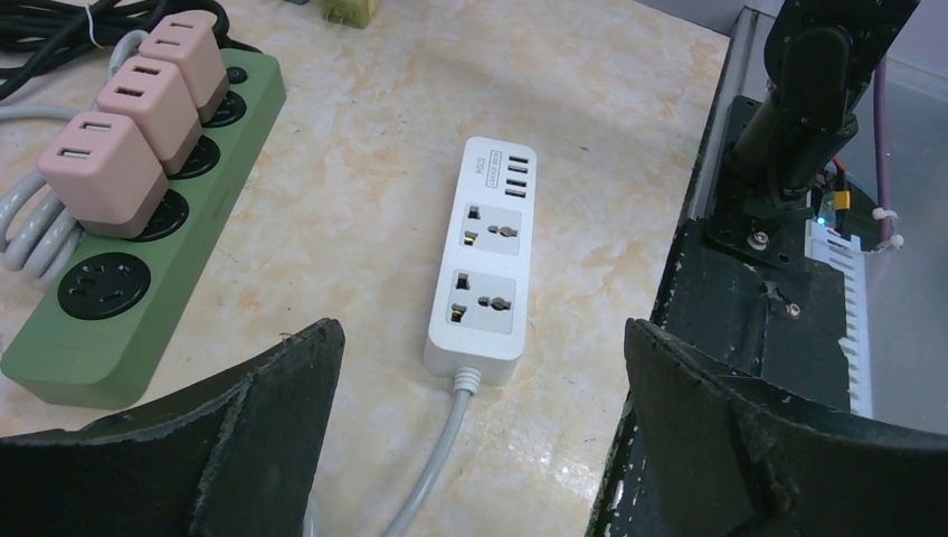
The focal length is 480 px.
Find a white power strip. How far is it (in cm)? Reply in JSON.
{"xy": [479, 310], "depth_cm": 24.6}
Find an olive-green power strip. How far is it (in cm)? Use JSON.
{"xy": [84, 352], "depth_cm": 20.5}
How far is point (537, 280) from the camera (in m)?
0.301
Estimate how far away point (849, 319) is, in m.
0.315
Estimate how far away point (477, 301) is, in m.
0.249
